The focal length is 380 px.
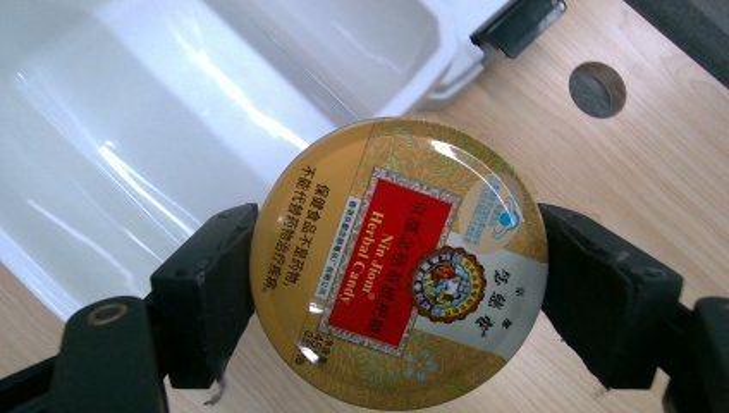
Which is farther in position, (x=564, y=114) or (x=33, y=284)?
(x=564, y=114)

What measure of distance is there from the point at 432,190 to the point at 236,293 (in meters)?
0.044

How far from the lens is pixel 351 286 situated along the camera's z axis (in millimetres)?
73

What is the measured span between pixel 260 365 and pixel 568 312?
8.06 inches

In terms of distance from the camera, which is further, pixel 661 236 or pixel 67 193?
pixel 661 236

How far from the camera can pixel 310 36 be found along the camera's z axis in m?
0.279

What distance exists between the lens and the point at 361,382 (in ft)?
0.245

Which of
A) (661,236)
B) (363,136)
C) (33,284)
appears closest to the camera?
(363,136)

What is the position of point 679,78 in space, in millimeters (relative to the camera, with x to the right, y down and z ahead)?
(264, -107, 310)

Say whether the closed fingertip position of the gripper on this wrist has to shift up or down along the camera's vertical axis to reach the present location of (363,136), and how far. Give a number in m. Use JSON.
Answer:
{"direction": "up", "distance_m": 0.020}

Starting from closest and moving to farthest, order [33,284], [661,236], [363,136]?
[363,136], [33,284], [661,236]

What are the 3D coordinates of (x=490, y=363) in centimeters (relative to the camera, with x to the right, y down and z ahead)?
(2.6, 3.2, 7.5)

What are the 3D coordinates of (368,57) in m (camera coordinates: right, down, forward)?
(0.004, -0.112, 0.281)

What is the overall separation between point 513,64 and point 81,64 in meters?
0.316

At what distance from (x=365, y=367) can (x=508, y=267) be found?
0.113ft

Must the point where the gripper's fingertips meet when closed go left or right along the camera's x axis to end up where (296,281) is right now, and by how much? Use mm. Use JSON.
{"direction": "left", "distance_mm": 22}

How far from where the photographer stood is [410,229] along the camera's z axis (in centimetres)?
7.2

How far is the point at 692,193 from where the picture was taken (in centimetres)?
29.0

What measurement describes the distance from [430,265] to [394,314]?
0.012 meters

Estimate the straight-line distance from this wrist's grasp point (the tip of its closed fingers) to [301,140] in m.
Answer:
0.168

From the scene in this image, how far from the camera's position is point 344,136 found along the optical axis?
0.071 metres

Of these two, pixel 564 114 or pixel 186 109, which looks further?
pixel 564 114

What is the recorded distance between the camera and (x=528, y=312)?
0.075 m

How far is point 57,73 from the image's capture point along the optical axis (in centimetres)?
25.5

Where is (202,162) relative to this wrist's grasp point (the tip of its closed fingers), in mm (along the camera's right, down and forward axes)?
(-119, -36, 141)

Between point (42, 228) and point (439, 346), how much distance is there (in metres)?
0.271

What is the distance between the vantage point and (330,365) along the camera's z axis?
0.074 metres
